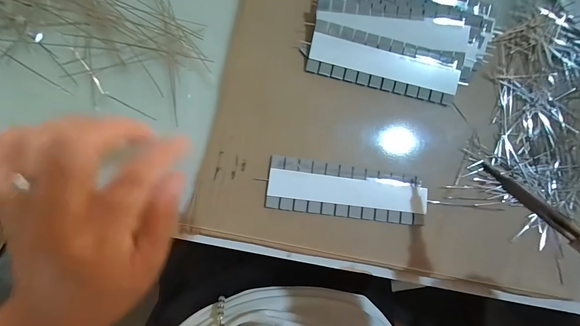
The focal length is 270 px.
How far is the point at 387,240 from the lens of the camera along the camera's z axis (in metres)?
0.213

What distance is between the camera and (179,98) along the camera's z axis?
201mm

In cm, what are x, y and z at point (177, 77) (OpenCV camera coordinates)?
(-8.3, -6.4, 20.2)

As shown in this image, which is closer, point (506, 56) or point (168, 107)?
point (168, 107)

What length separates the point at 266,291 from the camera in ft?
1.110

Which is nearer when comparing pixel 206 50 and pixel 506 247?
pixel 206 50

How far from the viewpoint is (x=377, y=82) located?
0.223 meters

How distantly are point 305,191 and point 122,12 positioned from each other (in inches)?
7.54

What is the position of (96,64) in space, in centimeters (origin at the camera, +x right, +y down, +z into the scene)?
(-14.0, -7.1, 19.7)

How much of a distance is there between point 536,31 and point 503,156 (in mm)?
126

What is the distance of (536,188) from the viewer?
232 mm

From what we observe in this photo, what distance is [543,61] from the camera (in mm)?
246

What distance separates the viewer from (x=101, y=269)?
5.33 inches

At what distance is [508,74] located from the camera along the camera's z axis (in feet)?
0.795

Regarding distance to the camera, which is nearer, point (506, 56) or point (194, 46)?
point (194, 46)

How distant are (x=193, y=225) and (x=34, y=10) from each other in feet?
0.633

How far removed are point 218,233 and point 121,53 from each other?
0.149m

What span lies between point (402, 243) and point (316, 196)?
0.079m

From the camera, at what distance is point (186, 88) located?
0.666 ft

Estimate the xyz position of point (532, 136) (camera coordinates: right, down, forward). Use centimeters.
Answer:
(21.2, -2.3, 23.7)
